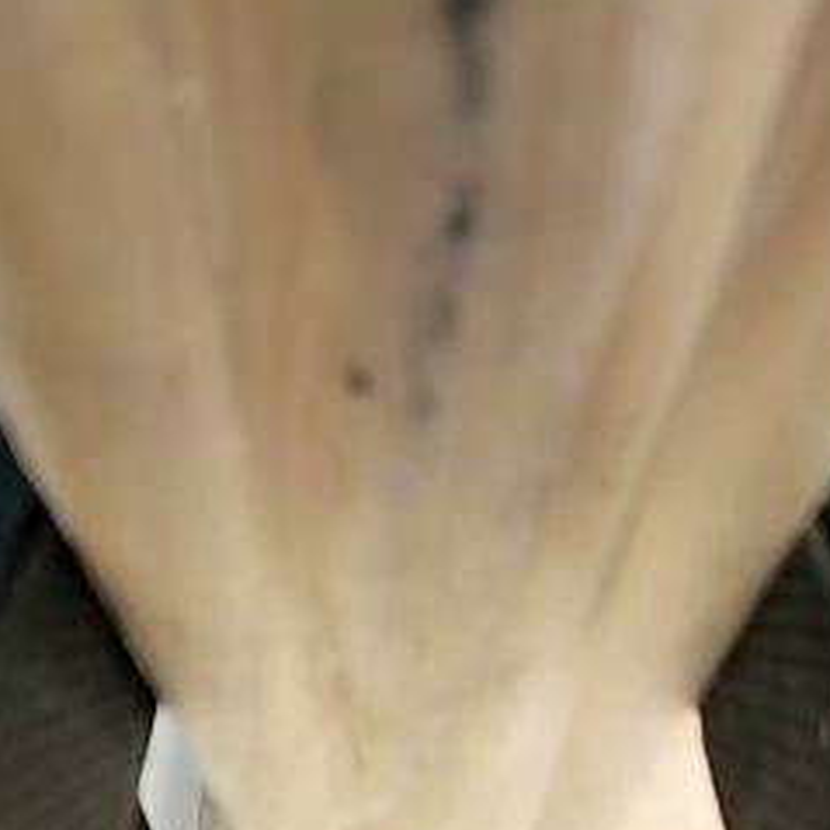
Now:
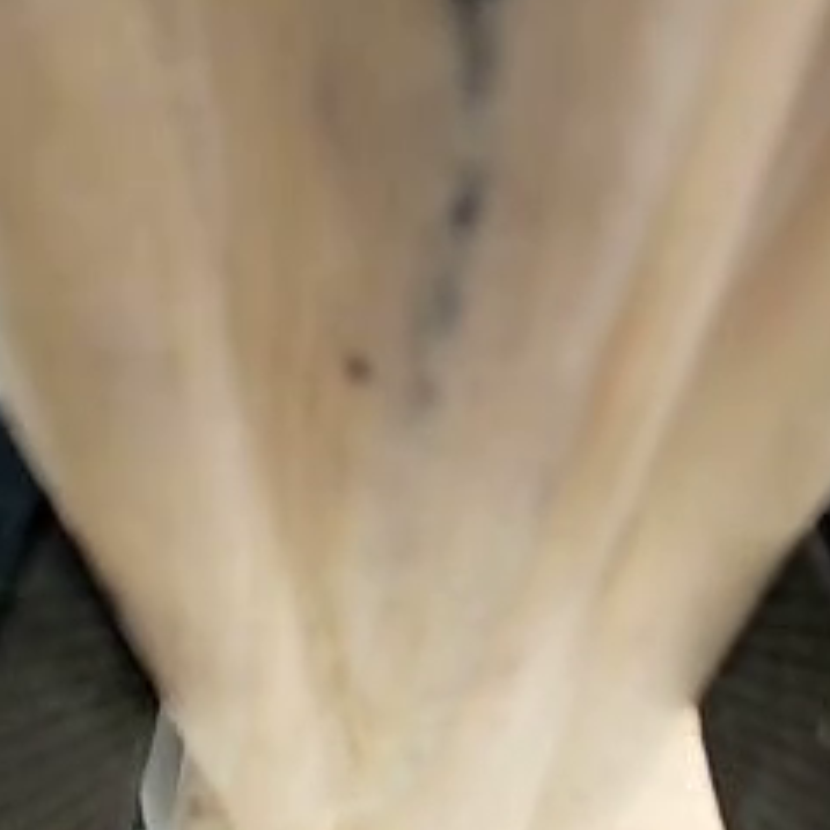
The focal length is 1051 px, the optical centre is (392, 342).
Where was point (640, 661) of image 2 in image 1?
on the gripper
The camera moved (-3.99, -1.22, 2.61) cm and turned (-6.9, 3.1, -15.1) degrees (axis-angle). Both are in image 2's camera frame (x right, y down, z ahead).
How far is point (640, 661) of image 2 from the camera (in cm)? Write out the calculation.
Match in image 1: it moves with the camera, so can't triangulate
Depth ~ 7.2 cm
